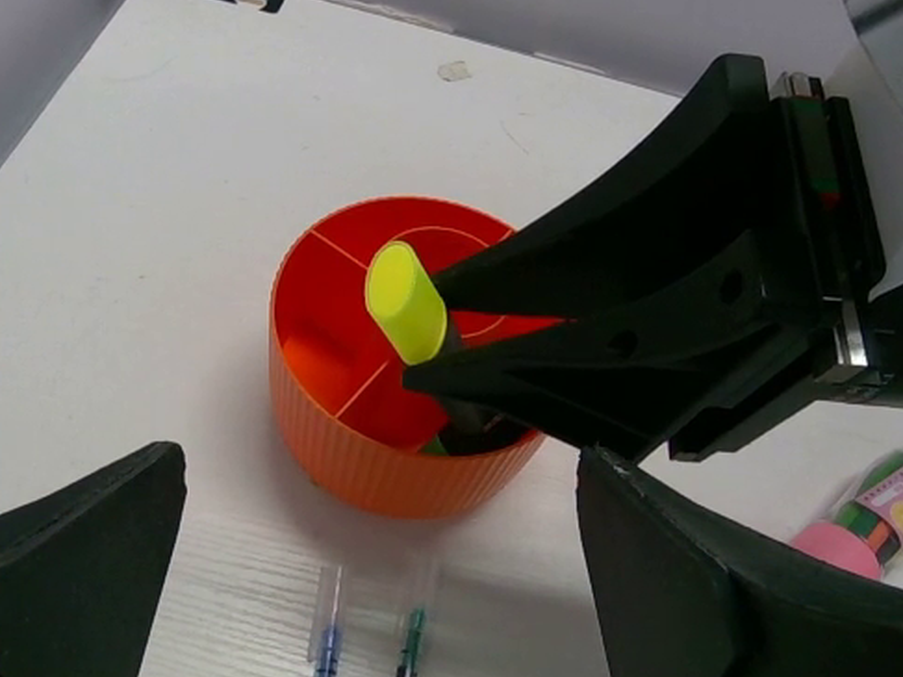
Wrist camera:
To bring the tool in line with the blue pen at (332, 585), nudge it left.
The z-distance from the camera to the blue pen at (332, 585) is 36 centimeters.
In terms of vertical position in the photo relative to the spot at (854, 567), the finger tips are further up.
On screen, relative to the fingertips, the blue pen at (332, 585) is lower.
